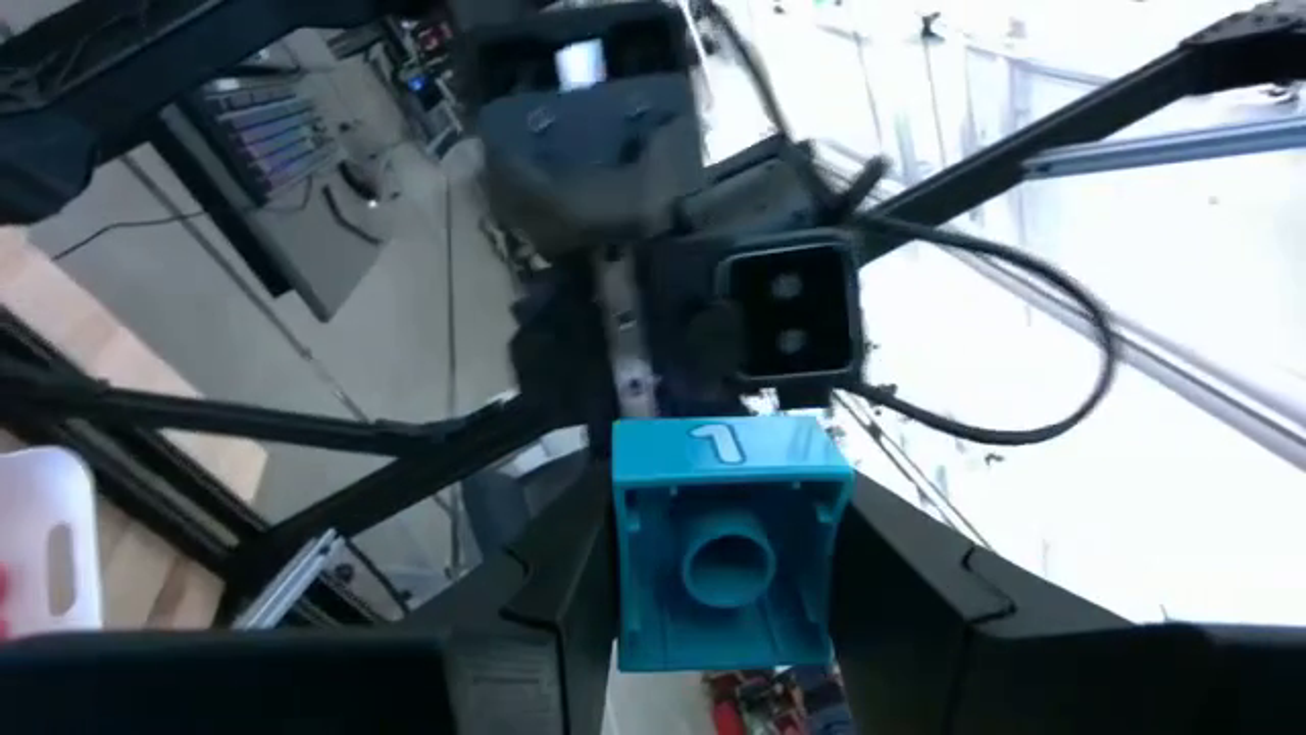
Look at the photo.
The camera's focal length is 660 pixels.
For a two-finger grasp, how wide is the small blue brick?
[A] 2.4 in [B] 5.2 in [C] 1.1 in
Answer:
[C]
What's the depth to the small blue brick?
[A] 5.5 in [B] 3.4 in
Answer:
[B]
